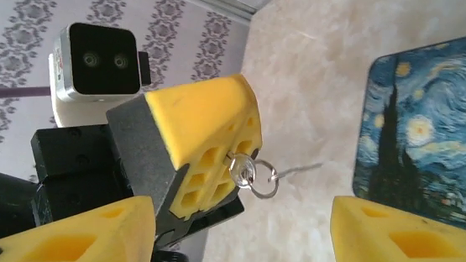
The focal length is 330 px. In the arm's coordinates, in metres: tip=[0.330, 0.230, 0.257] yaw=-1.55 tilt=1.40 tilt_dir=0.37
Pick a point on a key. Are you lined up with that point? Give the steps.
Key: pixel (248, 173)
Spot straight below the gripper: right of the picture
Error right in the picture ≈ -0.037 m
Error up in the picture ≈ 0.034 m
Picture right, in the arm's axes = (cos(yaw), sin(yaw)) = (cos(-1.55), sin(-1.55)) = (0.021, -1.000)
Picture up, in the arm's axes = (-sin(yaw), cos(yaw)) = (1.000, 0.021)
Move = error right * picture right + error up * picture up = -0.037 * (0.021, -1.000) + 0.034 * (1.000, 0.021) = (0.033, 0.038) m
Target = tip + move = (0.330, 0.230) + (0.033, 0.038) = (0.363, 0.268) m
Length of the move = sqrt(0.033^2 + 0.038^2) = 0.050 m
Lined up (within 0.02 m)? 0.050 >= 0.02, so no
